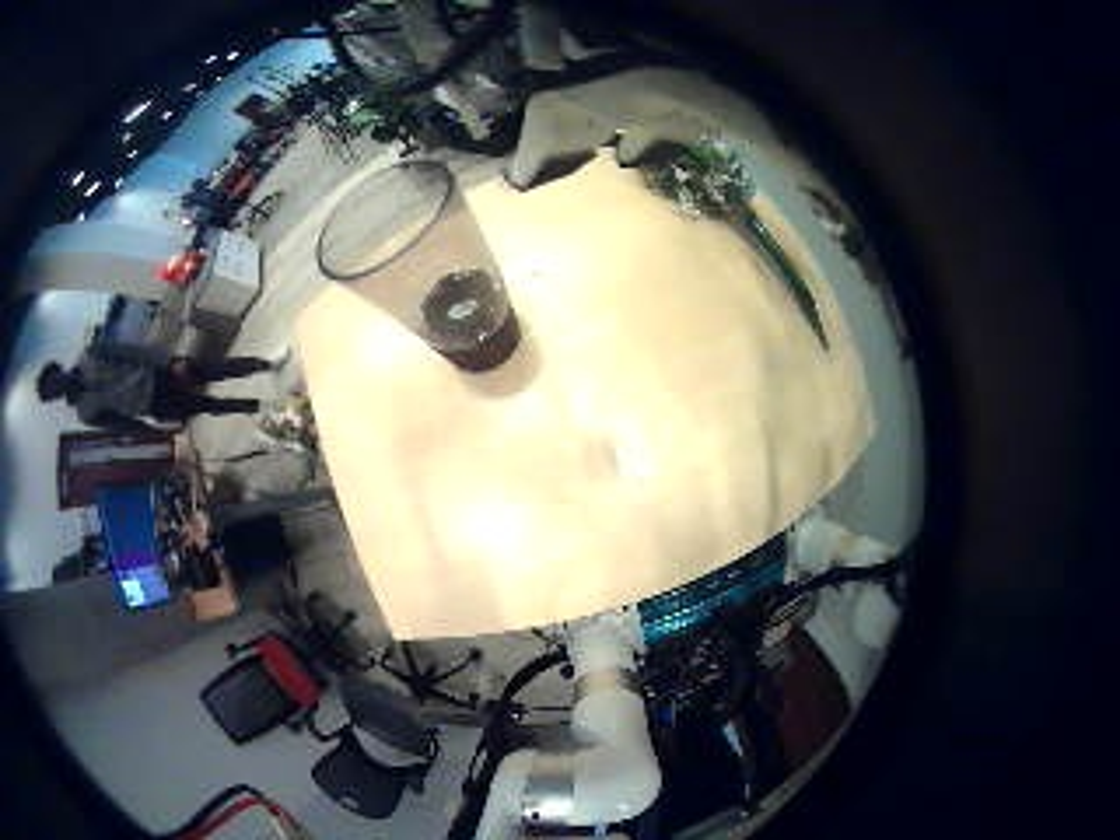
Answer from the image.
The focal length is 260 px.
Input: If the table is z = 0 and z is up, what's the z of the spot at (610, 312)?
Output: 0 millimetres.
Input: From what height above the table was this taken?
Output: 369 millimetres.
